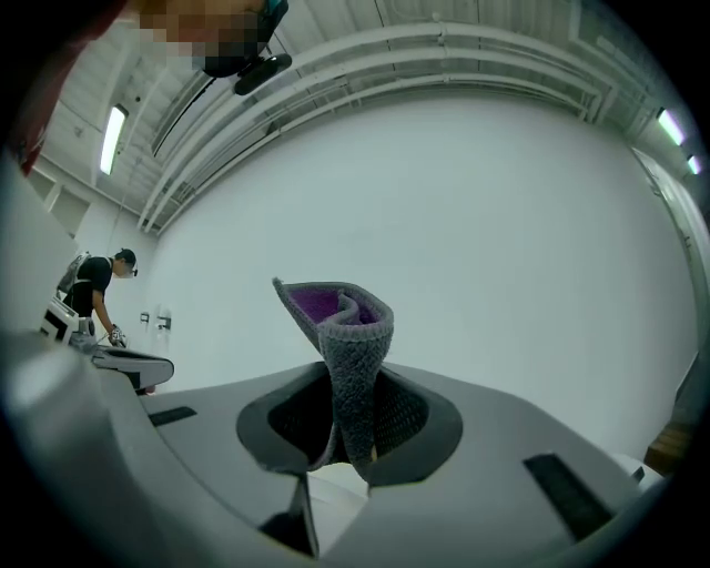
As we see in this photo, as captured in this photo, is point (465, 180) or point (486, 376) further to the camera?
point (465, 180)

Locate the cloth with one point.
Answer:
(342, 333)

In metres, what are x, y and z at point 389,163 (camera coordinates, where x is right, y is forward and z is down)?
(0.151, 0.628, -0.514)

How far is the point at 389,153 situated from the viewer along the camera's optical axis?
2.114ft

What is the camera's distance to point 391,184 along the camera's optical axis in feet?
1.949

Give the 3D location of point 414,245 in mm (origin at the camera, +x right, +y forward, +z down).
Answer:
(186, 500, -113)

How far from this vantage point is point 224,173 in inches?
46.35

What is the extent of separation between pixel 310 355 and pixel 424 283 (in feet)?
1.396

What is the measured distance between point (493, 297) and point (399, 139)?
2.652 feet

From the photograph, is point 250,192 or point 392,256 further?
point 250,192

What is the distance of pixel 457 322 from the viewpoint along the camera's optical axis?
0.402 meters

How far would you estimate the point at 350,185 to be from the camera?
0.659m

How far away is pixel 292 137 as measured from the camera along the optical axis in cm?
99.0

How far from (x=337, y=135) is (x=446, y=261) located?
38.28 inches

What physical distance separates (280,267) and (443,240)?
0.616 meters

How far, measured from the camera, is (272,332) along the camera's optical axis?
1.915ft

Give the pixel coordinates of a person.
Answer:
(95, 291)

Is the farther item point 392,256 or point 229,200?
point 229,200

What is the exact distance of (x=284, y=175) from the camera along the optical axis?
2.797ft
